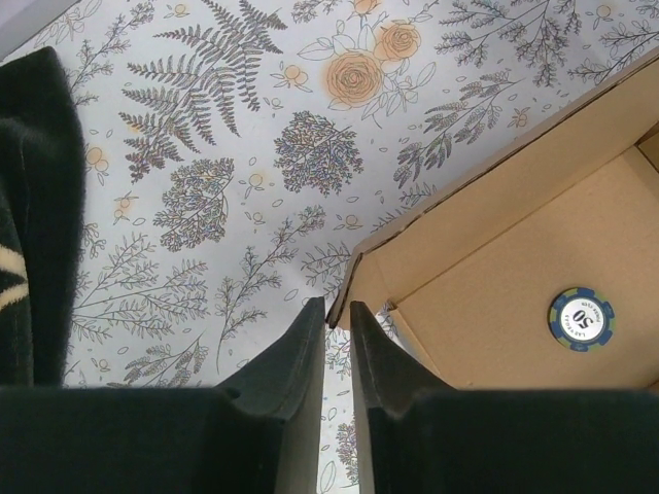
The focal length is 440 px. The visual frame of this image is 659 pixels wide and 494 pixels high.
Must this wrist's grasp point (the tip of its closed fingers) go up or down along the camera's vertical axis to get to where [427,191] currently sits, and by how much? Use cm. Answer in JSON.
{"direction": "up", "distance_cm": 5.7}

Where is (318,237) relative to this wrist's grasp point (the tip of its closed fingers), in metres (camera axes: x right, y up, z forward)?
(-0.010, 0.027, 0.151)

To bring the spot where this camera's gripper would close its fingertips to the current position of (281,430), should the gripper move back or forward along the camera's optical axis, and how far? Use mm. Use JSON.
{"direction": "back", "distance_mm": 95}

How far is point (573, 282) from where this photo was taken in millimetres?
274

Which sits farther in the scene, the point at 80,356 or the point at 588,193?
the point at 80,356

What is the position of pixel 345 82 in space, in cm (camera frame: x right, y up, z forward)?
(1.2, 11.5, 31.0)

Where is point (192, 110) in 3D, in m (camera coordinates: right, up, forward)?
(-0.098, 0.097, 0.320)

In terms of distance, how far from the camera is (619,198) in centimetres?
27.6

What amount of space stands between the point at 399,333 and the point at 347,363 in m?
0.04

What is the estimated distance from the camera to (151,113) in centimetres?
32.4

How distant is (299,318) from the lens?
122mm

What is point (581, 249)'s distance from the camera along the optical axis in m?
0.28

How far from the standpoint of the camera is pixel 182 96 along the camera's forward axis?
1.058ft

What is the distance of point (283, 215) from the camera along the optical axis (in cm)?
30.4

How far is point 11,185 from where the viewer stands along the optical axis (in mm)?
316

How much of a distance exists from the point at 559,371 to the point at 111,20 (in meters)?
0.40

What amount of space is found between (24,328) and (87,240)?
0.07m

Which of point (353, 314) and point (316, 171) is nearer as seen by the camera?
point (353, 314)

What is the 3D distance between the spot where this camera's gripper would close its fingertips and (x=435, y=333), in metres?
0.15

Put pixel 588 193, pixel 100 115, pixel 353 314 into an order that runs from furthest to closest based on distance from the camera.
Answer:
pixel 100 115
pixel 588 193
pixel 353 314

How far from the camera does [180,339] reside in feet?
0.99

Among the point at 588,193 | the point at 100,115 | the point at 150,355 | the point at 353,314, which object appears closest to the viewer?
the point at 353,314

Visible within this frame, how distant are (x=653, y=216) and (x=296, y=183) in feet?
0.77

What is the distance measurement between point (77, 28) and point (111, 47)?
0.03 metres

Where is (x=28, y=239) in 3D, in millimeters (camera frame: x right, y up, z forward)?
(-209, 5, 313)

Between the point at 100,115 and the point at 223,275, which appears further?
the point at 100,115

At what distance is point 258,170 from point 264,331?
0.364 ft
